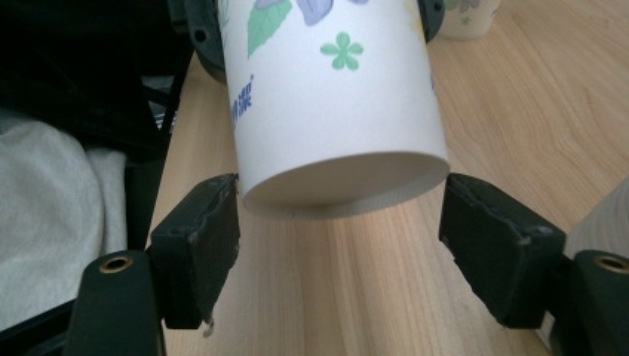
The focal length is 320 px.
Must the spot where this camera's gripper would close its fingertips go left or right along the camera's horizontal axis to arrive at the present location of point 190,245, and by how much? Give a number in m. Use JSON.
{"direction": "left", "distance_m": 0.034}

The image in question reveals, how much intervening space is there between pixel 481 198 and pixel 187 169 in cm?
24.8

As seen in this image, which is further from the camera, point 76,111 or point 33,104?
point 76,111

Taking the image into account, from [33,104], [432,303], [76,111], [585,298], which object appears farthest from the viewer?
[76,111]

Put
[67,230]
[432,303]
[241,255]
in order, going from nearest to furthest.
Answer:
[432,303], [241,255], [67,230]

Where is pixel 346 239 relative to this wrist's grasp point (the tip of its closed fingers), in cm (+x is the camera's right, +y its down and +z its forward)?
(1.3, 3.4, 10.1)

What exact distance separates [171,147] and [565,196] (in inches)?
12.15

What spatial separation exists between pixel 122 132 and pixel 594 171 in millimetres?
403

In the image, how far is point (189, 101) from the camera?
33.2 cm

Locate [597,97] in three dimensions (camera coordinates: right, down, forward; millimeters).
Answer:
(214, -61, 242)

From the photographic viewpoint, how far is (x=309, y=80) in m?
0.076

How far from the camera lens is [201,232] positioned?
0.068 meters

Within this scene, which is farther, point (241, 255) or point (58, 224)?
point (58, 224)

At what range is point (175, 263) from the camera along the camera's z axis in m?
0.065

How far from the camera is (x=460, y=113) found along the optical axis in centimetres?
25.8

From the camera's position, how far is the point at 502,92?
262 millimetres

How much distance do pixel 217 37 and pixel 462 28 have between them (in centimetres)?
27.9

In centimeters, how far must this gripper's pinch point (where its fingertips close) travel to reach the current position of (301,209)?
1.4

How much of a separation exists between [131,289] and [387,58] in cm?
7.3

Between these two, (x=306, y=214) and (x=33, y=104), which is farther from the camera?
(x=33, y=104)

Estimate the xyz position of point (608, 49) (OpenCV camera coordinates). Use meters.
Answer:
(0.246, -0.107, 0.268)

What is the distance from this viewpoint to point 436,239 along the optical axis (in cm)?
20.2

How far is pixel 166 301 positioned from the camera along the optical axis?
2.63 inches

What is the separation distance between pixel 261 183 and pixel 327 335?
13.4cm

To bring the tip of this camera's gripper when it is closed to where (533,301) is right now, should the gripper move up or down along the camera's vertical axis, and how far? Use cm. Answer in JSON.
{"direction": "down", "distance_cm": 1.9}

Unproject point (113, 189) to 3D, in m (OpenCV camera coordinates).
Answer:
(-0.178, 0.010, 0.285)

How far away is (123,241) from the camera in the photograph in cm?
25.4
